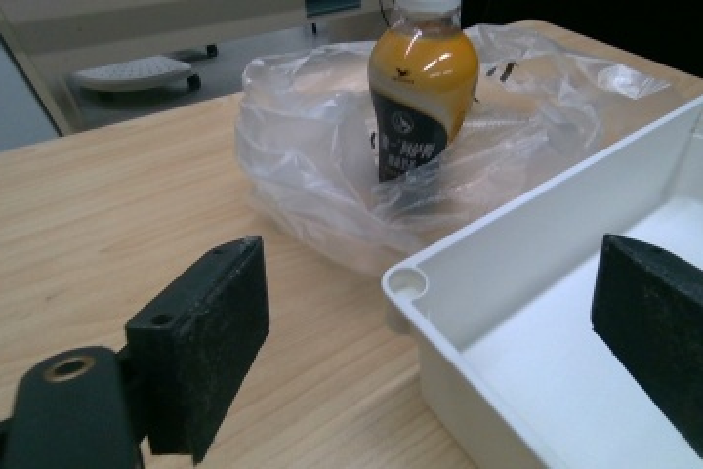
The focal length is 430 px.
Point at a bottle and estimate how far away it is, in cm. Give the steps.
Position in the image: (422, 88)
Edge pixels: (372, 93), (476, 81)
Apparent span = sqrt((476 - 372)^2 + (93 - 81)^2) = 105 px
True span ≈ 5.5 cm
Distance = focal length * true span / apparent span = 430 * 5.5 / 105 = 22.5 cm
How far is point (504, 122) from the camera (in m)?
0.223
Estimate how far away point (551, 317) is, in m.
0.254
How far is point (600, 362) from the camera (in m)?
0.232
